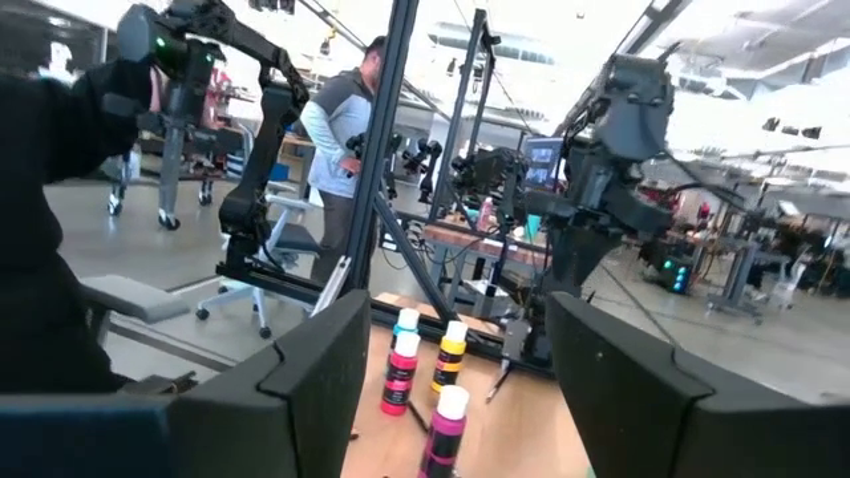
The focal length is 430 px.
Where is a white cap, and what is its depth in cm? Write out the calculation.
Position in the image: (453, 402)
Edge pixels: (448, 418), (457, 387)
Size in pixels = √((457 - 448)² + (418 - 387)²) = 32 px
Real size ≈ 3.0 cm
Depth = focal length · real size / size in pixels = 430 · 3.0 / 32 = 40.3 cm
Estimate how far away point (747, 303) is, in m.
4.728
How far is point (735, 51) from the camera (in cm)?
433.5
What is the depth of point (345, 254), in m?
0.794
